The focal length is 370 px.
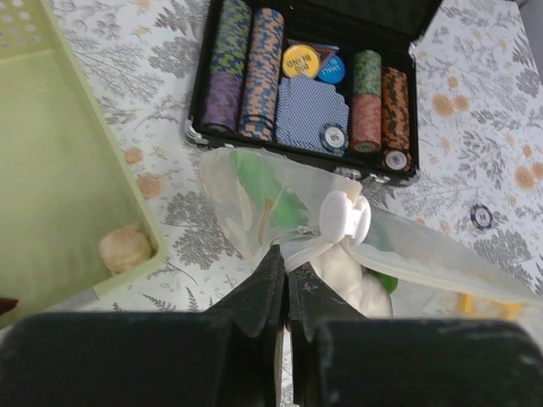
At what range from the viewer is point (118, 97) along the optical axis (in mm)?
430

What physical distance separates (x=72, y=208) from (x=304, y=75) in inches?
12.33

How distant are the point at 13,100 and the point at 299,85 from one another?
31.8 centimetres

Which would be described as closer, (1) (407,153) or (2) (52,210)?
(2) (52,210)

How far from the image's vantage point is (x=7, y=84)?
400 millimetres

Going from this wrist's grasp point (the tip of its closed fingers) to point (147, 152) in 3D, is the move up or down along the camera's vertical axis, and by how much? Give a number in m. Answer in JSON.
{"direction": "up", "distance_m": 0.079}

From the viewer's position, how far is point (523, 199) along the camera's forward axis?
556 mm

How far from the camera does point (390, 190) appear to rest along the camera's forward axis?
1.626 feet

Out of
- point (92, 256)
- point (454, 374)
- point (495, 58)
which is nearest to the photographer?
point (454, 374)

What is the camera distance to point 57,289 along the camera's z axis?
1.190ft

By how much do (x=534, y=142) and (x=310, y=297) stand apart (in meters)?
0.686

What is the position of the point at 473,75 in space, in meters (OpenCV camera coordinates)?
(0.343, -0.217, 0.599)

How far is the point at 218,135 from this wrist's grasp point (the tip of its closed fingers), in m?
0.284

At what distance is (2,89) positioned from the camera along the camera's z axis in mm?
398

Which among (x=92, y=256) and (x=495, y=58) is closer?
(x=92, y=256)

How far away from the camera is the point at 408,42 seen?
51.9 centimetres

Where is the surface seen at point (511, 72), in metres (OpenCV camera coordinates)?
(0.430, -0.235, 0.627)

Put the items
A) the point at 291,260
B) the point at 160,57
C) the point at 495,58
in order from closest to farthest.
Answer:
1. the point at 291,260
2. the point at 160,57
3. the point at 495,58

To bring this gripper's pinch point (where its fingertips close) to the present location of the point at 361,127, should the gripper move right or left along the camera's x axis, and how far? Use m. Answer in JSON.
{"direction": "right", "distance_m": 0.109}

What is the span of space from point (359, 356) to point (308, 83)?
47.0 centimetres

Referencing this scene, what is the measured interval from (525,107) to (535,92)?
0.158 ft

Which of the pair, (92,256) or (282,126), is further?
(282,126)

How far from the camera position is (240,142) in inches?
16.35

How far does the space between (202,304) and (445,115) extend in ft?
1.501

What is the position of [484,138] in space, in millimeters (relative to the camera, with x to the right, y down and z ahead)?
(345, -105, 568)

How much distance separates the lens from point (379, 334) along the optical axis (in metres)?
0.033

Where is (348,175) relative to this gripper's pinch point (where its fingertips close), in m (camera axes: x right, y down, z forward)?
(0.088, -0.055, 0.294)
